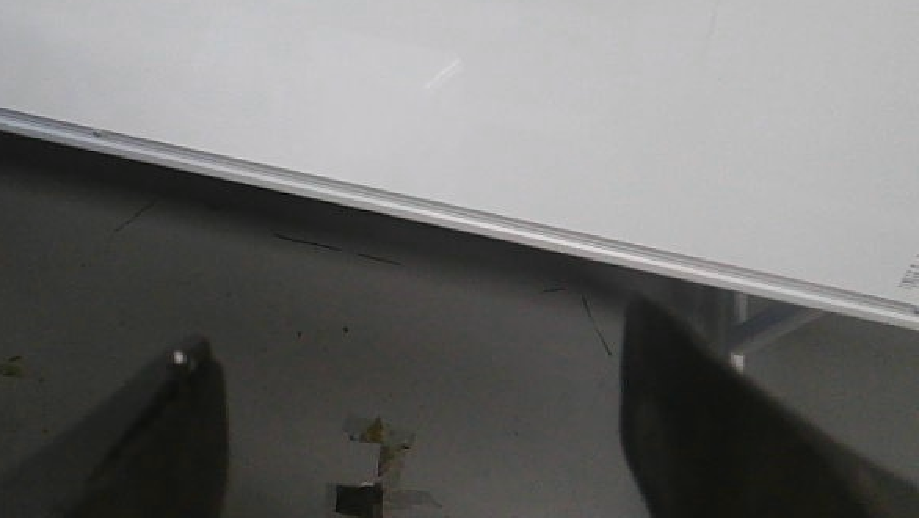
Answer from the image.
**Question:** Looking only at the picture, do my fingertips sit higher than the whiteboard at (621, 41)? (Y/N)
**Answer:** N.

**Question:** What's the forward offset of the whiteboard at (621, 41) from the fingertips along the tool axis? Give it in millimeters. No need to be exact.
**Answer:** 304

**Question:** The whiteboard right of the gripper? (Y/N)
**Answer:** Y.

